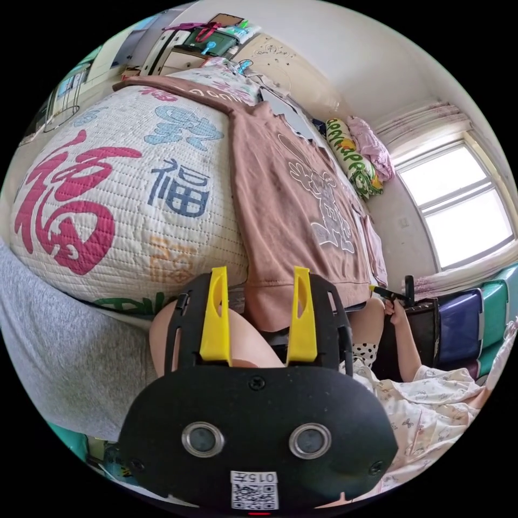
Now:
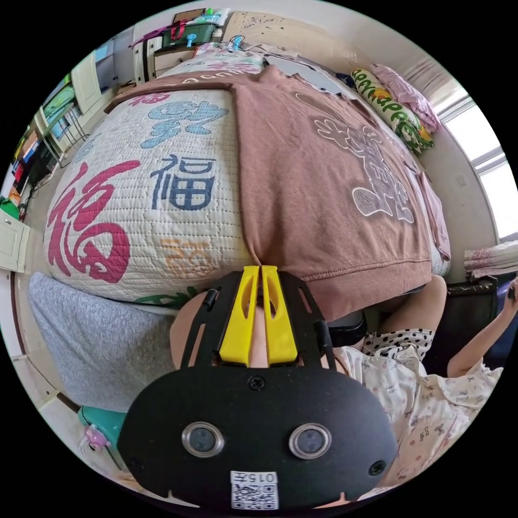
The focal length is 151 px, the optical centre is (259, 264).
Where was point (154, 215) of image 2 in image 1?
[148, 210]
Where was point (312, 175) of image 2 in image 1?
[282, 209]
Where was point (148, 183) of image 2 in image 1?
[148, 178]
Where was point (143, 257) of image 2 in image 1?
[126, 251]
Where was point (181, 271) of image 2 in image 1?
[160, 273]
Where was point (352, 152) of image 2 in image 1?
[312, 194]
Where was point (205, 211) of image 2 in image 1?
[199, 220]
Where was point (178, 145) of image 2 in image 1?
[178, 152]
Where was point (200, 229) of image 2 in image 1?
[191, 235]
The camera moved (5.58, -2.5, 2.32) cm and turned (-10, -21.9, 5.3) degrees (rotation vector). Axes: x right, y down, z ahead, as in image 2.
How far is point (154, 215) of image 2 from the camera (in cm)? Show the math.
In image 1: (148, 210)
Lens distortion: too large to triangulate
Depth by eye ≈ 16.7 cm
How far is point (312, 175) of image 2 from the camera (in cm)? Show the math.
In image 1: (282, 209)
Lens distortion: too large to triangulate
Depth by eye ≈ 23.3 cm
